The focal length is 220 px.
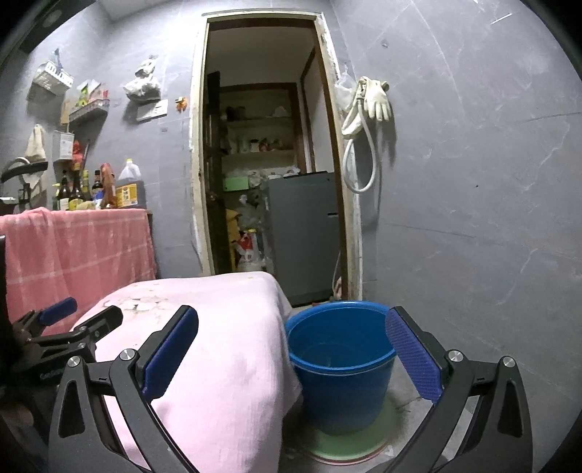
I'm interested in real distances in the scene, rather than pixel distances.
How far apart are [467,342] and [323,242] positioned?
105.1 cm

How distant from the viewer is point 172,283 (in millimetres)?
546

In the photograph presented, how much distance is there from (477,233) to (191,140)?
1.138 metres

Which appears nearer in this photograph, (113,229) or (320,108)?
(113,229)

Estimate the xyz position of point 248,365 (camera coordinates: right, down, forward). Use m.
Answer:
(-0.053, 0.163, 0.262)

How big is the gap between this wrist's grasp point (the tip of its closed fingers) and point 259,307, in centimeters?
26.6

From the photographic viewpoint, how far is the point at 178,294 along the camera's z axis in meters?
0.460

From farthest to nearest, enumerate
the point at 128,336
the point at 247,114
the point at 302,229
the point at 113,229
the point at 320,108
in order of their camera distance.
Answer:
the point at 247,114
the point at 320,108
the point at 302,229
the point at 113,229
the point at 128,336

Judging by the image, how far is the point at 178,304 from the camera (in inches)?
15.44

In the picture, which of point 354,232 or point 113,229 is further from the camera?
point 354,232

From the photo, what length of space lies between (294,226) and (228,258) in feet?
2.361

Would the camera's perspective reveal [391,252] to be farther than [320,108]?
No

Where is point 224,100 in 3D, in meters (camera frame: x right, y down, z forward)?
(-0.691, -1.535, 1.987)

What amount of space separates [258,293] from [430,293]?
63.3 centimetres

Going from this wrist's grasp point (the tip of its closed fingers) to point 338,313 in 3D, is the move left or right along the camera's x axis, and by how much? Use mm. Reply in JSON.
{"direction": "right", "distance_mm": 125}

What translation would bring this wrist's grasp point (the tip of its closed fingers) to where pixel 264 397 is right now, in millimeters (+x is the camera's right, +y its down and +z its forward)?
(-31, 152, 95)

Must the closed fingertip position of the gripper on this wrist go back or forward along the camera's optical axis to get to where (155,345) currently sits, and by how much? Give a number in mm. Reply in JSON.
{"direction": "back", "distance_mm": 58}

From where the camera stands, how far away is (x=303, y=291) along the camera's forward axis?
56.84 inches

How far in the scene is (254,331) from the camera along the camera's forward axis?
1.040ft

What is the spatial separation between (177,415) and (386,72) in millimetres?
1170

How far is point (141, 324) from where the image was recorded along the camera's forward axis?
30.2 centimetres

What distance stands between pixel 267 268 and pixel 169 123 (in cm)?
132.6

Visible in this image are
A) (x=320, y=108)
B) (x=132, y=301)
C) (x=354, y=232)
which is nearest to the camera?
(x=132, y=301)

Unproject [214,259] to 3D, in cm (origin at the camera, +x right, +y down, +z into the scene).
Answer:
(-35.8, 8.0, 103.6)

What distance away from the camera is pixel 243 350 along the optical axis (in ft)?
0.923

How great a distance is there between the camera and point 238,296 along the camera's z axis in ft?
1.404

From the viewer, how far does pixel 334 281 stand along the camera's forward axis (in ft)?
4.775
